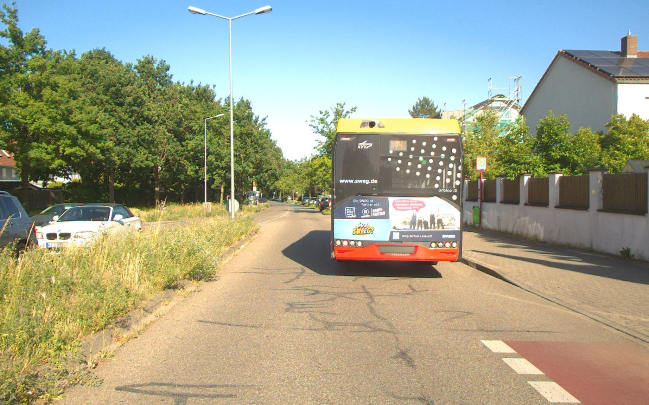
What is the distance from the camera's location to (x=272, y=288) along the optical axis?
976 centimetres

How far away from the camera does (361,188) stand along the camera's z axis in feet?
35.0

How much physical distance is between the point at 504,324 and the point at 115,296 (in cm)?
475

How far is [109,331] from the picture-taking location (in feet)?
19.6

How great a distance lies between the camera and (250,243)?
62.3ft

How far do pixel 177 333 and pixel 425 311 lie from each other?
136 inches

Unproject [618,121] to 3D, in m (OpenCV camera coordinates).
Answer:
(11.09, -2.91, 21.33)

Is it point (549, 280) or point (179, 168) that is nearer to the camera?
point (549, 280)

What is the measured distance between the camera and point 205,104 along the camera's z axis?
70.3 meters

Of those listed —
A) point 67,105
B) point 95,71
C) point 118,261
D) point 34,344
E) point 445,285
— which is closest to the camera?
point 34,344

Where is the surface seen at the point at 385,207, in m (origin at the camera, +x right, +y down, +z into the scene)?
(1.13, 0.08, 10.58)

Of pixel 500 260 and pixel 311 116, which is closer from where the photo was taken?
pixel 500 260

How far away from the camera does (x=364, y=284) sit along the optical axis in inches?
407

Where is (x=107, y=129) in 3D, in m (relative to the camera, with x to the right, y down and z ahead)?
(-17.84, -5.75, 46.90)

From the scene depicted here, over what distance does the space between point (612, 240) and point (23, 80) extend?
116ft

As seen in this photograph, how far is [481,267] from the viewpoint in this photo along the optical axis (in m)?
13.3

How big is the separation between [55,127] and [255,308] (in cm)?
3743

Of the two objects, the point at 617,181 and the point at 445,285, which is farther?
the point at 617,181

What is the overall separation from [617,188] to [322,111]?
41.6 metres

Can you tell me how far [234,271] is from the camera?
1204 centimetres

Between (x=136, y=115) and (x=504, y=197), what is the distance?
3743cm

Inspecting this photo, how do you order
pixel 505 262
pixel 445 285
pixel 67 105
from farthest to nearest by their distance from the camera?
pixel 67 105 → pixel 505 262 → pixel 445 285

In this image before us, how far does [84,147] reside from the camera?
37.7 meters
